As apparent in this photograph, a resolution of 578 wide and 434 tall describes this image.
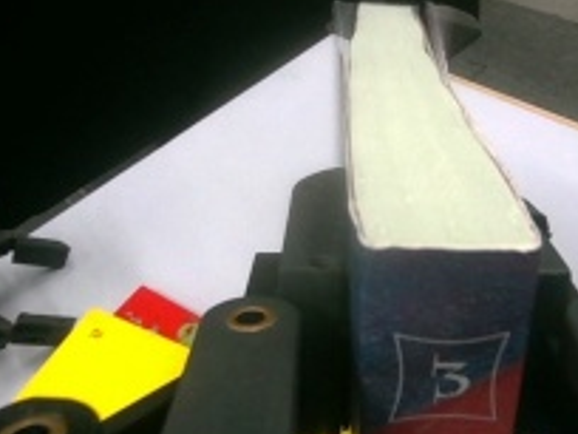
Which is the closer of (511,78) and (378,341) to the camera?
(378,341)

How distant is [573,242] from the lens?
408 mm

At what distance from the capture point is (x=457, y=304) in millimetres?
66

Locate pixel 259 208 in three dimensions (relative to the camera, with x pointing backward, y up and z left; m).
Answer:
(-0.514, 0.008, 0.024)

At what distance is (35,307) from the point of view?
503 mm

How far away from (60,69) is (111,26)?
11.1 cm

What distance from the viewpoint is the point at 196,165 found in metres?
0.573

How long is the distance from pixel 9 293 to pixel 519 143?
1.417 ft

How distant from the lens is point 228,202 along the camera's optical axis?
1.730ft

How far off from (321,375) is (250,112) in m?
0.545

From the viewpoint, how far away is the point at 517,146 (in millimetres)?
485

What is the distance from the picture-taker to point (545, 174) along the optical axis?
1.493 ft

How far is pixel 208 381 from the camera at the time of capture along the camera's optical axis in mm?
63

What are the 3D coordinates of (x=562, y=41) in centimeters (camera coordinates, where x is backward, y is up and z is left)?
(-160.4, 48.1, -74.9)

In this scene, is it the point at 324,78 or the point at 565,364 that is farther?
the point at 324,78

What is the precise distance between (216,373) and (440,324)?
0.079ft

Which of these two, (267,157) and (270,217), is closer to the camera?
(270,217)

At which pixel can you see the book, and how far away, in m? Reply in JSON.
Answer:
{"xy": [429, 262], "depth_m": 0.064}
